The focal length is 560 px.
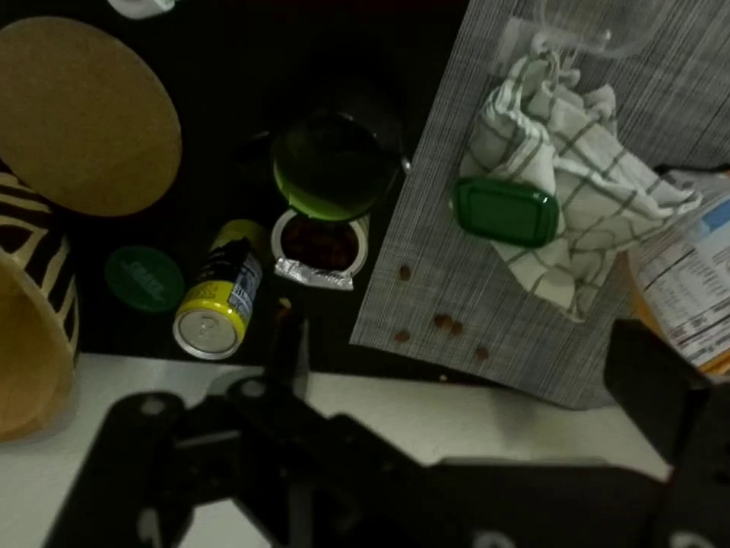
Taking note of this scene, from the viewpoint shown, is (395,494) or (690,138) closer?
(395,494)

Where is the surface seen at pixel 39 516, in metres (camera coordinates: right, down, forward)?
(-0.303, 0.225, 0.510)

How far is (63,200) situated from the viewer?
539mm

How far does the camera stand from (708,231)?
427mm

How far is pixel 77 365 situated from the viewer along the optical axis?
2.135 ft

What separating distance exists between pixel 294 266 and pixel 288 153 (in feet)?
0.431

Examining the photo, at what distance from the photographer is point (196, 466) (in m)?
0.110

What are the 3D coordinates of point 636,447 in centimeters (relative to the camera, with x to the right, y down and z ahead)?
(29.7, 19.1, 62.0)

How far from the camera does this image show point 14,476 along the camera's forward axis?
0.536 meters

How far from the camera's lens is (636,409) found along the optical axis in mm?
145

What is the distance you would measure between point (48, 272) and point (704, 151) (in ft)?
1.821

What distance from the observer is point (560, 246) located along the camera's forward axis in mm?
512

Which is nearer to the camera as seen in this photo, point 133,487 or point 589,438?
point 133,487

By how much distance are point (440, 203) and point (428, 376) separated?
230 mm

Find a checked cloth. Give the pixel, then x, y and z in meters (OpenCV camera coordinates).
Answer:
(567, 153), at (0.160, -0.096, 0.447)

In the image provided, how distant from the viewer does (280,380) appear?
0.122 meters

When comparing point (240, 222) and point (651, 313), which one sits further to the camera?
point (240, 222)

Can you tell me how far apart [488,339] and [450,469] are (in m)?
0.538
